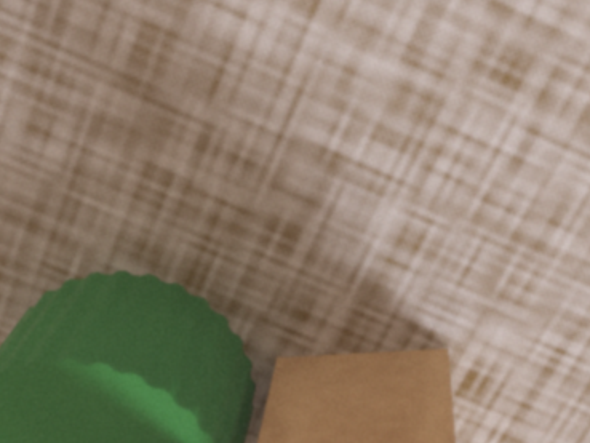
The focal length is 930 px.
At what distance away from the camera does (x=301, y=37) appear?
12.5cm

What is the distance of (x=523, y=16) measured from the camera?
12.0cm

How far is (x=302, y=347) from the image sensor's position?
0.145 m

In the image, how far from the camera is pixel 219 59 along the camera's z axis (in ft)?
0.418

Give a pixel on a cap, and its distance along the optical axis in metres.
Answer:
(96, 411), 0.124 metres

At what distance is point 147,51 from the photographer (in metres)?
0.128

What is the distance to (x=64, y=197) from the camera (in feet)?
0.455
